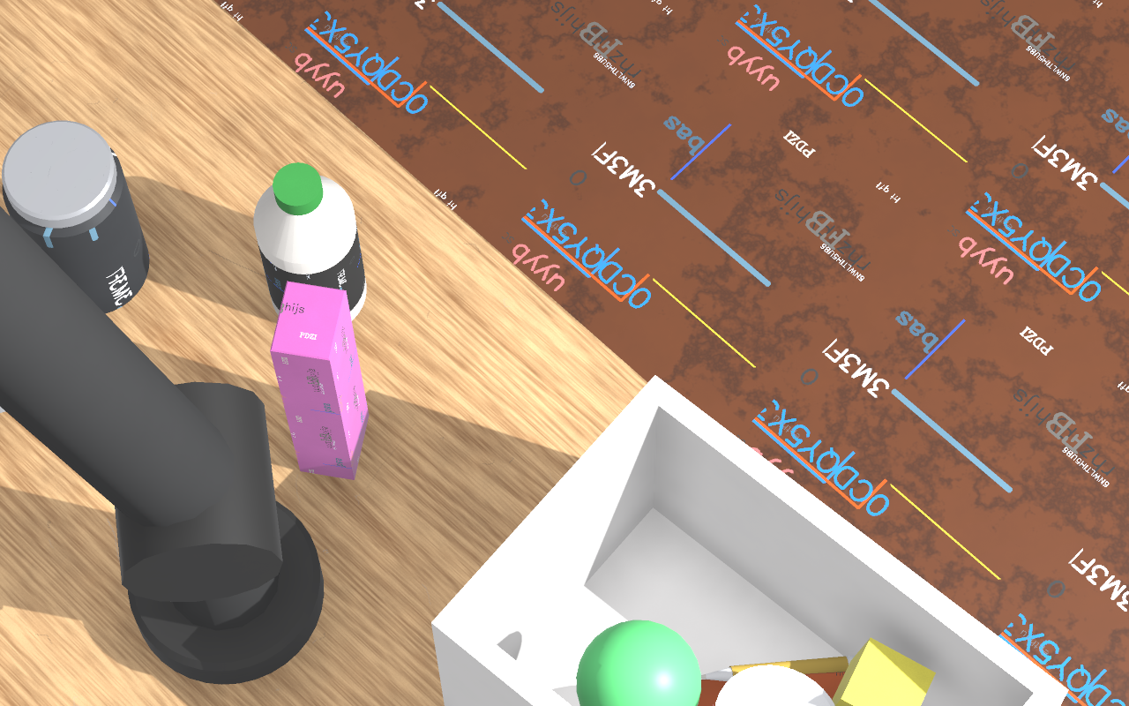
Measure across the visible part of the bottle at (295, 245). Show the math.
Actual size ≈ 6.2 cm
Endpoints: (260, 251), (357, 235)
Apparent size = √((357 − 260)² + (251 − 235)²) = 98 px
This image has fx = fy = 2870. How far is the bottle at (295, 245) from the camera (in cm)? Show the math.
Distance = focal length × actual size ÷ apparent size = 2870 × 6.2 ÷ 98 = 181.6 cm
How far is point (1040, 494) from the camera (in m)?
2.64
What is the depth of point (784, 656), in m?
1.79
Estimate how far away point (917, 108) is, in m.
2.80
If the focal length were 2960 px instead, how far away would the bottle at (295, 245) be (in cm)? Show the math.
Distance = focal length × actual size ÷ apparent size = 2960 × 6.2 ÷ 98 = 187.3 cm
